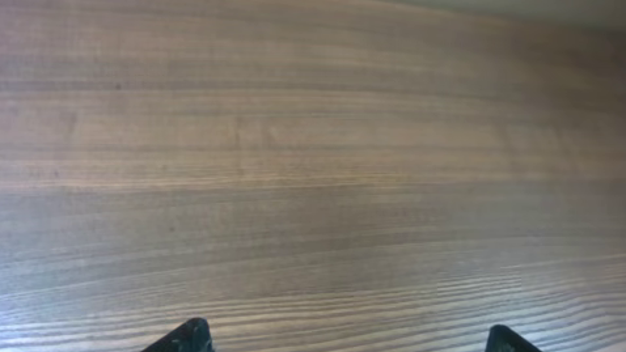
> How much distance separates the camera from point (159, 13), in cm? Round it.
59 cm.
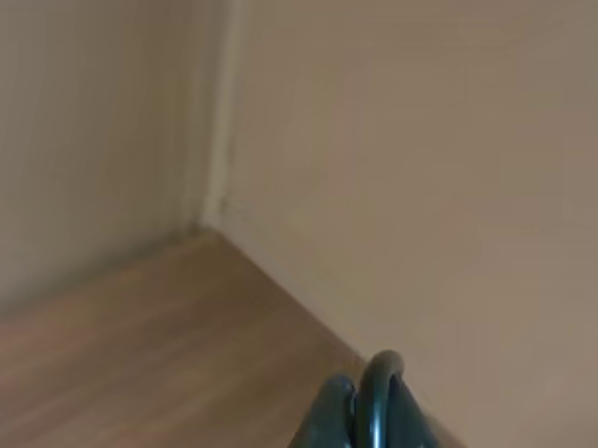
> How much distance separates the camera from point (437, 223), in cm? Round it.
54 cm.
